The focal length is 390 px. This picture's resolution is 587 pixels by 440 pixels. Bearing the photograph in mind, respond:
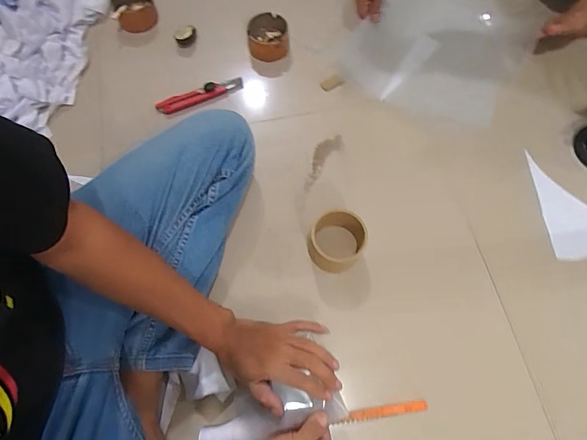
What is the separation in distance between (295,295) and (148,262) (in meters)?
0.245

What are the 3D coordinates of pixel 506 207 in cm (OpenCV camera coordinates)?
(35.8, -2.2, 66.3)

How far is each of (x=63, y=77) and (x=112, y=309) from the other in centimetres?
53.2

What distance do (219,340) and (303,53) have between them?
586 millimetres

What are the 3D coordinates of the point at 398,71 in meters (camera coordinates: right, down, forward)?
(0.208, -0.293, 0.778)

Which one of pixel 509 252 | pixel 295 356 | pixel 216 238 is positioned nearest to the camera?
pixel 295 356

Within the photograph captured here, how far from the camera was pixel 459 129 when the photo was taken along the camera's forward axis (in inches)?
27.74

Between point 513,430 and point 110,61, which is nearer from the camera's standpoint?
point 513,430

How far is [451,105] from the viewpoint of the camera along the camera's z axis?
28.56 inches

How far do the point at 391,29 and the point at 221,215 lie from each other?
535 mm

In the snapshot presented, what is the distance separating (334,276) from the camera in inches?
24.88

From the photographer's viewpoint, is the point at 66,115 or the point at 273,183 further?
the point at 66,115

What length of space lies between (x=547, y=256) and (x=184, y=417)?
0.618 m

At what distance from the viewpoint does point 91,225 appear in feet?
1.369

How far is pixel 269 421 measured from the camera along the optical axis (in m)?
0.520

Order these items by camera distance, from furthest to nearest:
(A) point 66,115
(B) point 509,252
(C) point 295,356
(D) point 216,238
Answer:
(A) point 66,115, (B) point 509,252, (D) point 216,238, (C) point 295,356

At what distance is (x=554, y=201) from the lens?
2.191 ft

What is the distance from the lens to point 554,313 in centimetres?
61.3

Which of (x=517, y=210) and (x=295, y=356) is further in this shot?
(x=517, y=210)

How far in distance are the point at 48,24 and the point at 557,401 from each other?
3.686 feet

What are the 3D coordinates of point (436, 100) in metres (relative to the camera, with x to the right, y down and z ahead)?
(0.268, -0.223, 0.736)

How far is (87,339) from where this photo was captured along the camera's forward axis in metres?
0.475

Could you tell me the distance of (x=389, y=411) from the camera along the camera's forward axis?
0.554 m
